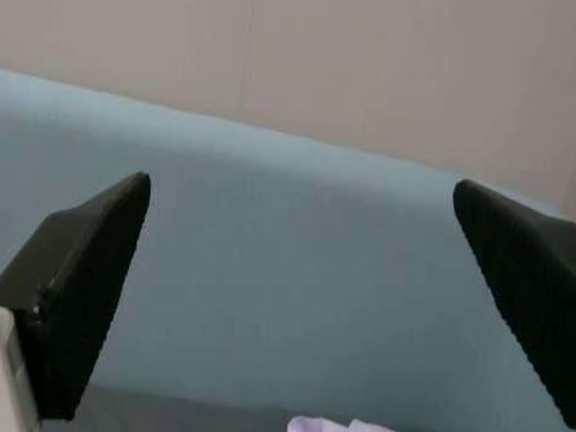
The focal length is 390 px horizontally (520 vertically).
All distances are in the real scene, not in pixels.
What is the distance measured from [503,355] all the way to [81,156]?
82.5cm

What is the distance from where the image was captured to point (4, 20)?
0.669 metres

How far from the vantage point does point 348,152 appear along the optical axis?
703 mm

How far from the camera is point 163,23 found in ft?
2.294

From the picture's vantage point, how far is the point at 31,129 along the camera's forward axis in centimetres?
59.1

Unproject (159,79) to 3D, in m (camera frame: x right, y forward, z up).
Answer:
(-0.247, 0.723, 0.197)

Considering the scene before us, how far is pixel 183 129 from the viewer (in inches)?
24.88

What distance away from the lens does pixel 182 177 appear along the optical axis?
2.059 feet

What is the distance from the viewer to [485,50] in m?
0.779

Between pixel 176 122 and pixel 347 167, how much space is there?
29.9 cm

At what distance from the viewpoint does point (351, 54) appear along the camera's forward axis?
2.488 ft

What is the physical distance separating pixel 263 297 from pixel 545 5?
27.23 inches

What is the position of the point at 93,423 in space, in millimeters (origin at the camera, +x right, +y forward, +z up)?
(-298, 588, -238)

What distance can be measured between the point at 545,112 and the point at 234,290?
69.3 centimetres

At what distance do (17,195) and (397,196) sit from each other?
0.638 meters

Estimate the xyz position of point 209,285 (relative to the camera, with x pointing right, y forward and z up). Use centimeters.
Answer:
(-13.9, 68.2, -9.2)

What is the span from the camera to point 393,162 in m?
0.717

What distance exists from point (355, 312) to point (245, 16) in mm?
467
